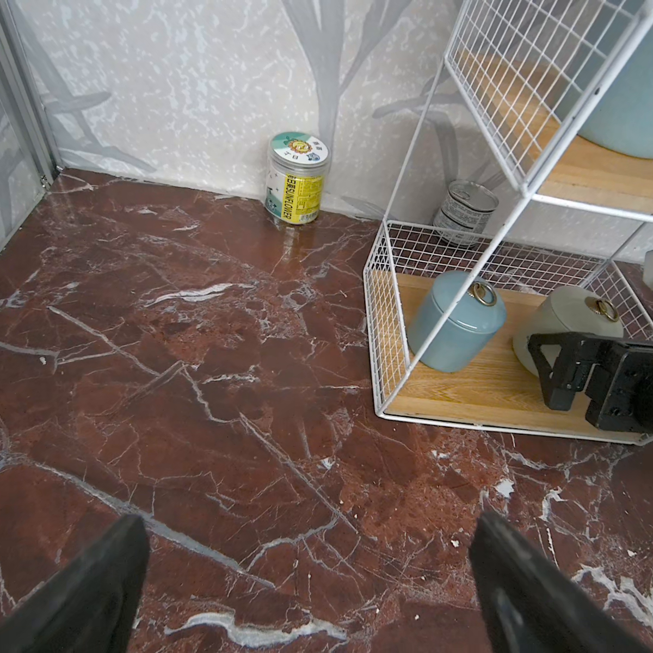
### Suppose a hand passes sideways just in front of the lens, blocking the beige canister located at column 573, row 309 later than the small blue canister located at column 475, row 320. From which side, left or right, did it enter?
left

### If you scanned the image starting at its right edge, which would you reach last, the small blue canister located at column 475, row 320 or the beige canister located at column 573, row 309?
the small blue canister

